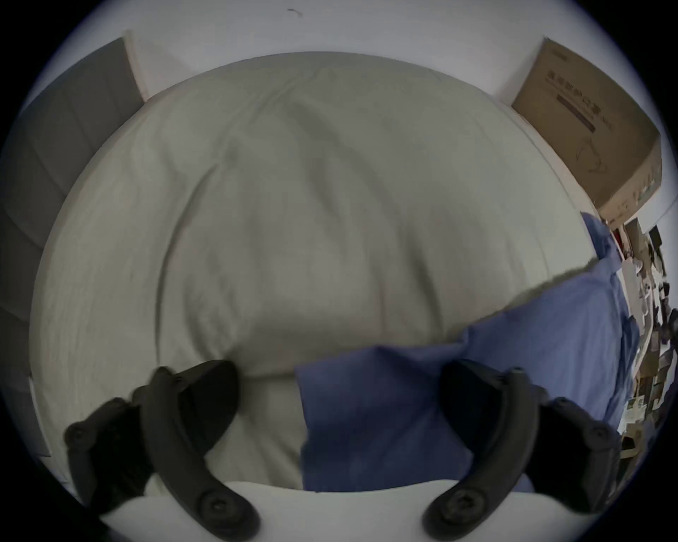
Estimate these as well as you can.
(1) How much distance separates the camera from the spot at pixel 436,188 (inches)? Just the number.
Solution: 4.1
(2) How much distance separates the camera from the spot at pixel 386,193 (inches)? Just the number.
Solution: 3.9
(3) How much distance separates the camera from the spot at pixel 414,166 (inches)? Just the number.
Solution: 4.4
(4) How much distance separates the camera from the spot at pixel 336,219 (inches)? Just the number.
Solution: 3.6
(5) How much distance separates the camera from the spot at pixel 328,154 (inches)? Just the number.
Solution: 4.4
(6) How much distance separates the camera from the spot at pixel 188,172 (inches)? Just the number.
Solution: 4.1
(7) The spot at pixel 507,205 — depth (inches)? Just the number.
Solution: 4.2
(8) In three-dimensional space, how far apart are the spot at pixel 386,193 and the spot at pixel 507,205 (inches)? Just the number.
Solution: 3.9
